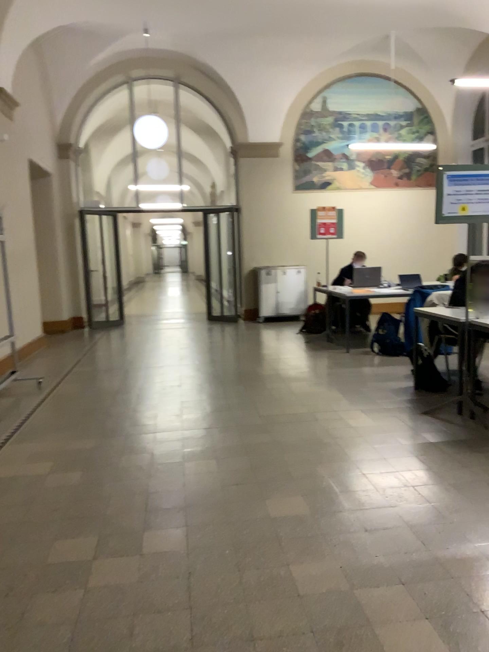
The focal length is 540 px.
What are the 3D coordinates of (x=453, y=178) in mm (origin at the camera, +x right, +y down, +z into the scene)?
(1464, -980, 3789)

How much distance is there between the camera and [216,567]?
218 cm

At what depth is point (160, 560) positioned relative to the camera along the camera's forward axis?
2.25m

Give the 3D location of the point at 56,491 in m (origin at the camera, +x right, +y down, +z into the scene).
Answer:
(-1.02, 0.94, 2.95)

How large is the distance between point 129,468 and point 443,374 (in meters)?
2.79

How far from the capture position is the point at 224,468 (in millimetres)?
3170

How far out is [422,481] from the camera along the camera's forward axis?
2914 mm

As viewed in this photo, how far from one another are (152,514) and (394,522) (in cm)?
115

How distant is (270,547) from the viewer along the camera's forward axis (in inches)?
91.0

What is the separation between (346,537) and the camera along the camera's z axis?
2367 millimetres

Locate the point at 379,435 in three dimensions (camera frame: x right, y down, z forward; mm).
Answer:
(912, 782, 3643)

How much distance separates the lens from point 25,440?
375cm

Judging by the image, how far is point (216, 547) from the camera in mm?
2330

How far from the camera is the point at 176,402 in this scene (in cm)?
453

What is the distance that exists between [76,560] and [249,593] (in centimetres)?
78

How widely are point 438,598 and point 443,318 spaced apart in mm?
2691

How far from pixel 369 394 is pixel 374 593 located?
8.93 feet
